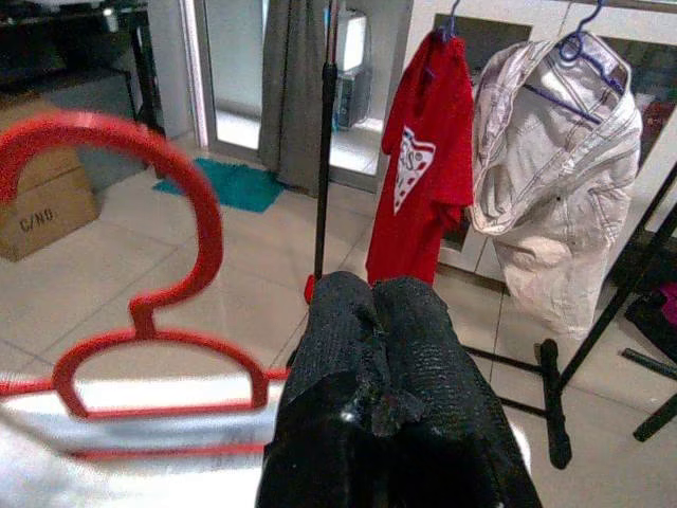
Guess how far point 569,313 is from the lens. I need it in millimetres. 781 millimetres
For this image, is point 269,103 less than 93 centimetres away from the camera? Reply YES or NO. NO
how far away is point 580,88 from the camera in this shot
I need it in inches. 26.5 inches
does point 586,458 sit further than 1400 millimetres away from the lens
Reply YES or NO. NO
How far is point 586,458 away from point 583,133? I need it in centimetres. 71.6 centimetres
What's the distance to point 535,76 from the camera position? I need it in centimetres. 71.5 centimetres
